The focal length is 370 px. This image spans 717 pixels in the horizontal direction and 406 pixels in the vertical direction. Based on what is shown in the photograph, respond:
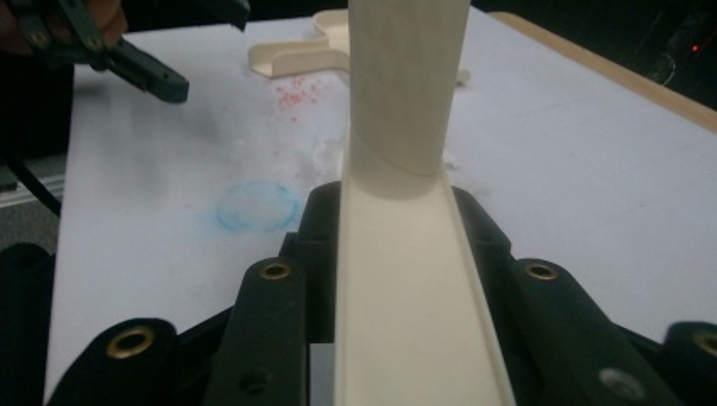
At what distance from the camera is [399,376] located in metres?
0.060

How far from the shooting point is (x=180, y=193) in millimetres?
227

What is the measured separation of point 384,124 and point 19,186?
1464 mm

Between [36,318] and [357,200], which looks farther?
[36,318]

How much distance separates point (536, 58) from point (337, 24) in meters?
0.230

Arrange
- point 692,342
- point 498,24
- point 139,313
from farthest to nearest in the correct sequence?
point 498,24
point 139,313
point 692,342

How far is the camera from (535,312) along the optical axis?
0.202ft

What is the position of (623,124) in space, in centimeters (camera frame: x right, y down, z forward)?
(23.6, -7.0, 32.4)

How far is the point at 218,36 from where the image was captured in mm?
395

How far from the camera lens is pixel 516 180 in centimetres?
25.8

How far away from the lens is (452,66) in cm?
8.0

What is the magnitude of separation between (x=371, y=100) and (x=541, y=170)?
0.227 m

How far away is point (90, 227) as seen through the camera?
205 millimetres

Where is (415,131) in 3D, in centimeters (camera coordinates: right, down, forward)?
(1.3, -1.7, 8.7)

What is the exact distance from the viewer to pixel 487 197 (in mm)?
244

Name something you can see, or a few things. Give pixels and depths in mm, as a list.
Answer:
- brush (406, 296): 72 mm

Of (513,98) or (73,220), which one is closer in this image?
(73,220)

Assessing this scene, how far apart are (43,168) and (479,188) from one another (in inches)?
54.21
